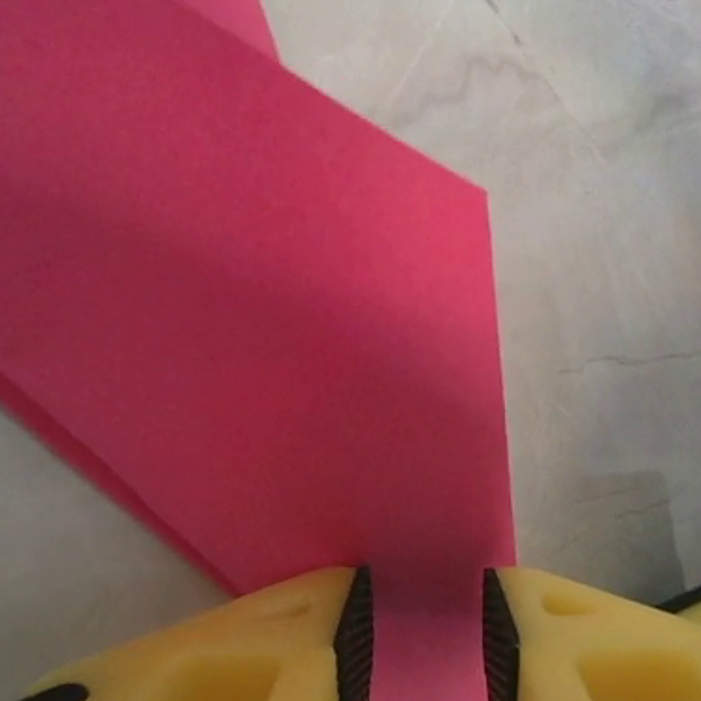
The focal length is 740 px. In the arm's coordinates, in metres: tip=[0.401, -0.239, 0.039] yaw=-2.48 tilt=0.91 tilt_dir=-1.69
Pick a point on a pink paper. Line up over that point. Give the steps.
Pink paper: pixel (211, 279)
Going straight down, the gripper lands at: (351, 586)
Offset right in the image ≈ -0.022 m
Offset up in the image ≈ 0.041 m
Image right, in the arm's axes = (cos(yaw), sin(yaw)) = (cos(-2.48), sin(-2.48)) = (-0.789, -0.614)
Image up, in the arm's axes = (-sin(yaw), cos(yaw)) = (0.614, -0.789)
Move = offset right × image right + offset up × image up = -0.022 × (-0.789, -0.614) + 0.041 × (0.614, -0.789) = (0.043, -0.019) m
New position = tip + move = (0.401, -0.239) + (0.043, -0.019) = (0.444, -0.258) m
Distance to move = √(0.043² + (-0.019)²) = 0.047 m
Already lined up (within 0.02 m)? 0.047 ≥ 0.02, so no
